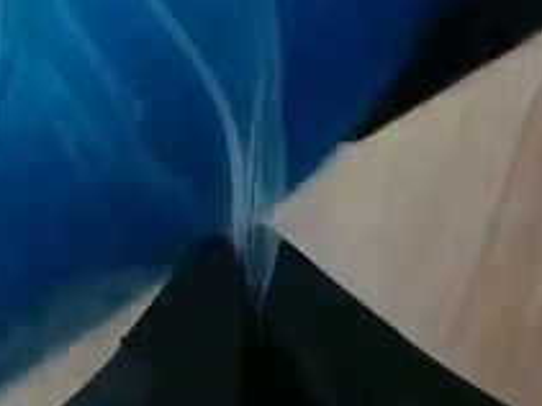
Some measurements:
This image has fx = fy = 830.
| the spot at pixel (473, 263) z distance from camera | 231 mm |
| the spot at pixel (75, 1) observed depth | 97 mm |
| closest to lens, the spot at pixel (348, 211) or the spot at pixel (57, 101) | The spot at pixel (57, 101) |
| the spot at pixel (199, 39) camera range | 101 mm |
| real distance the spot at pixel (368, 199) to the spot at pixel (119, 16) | 149 mm |
